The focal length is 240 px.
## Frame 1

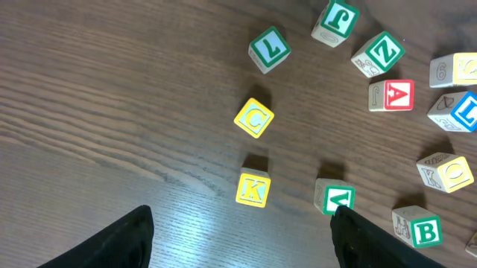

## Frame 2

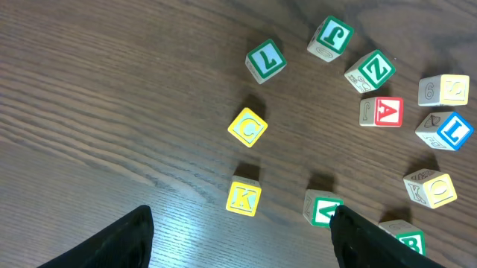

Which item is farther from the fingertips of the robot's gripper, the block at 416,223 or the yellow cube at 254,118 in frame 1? block
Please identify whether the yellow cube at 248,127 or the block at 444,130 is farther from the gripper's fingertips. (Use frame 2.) block
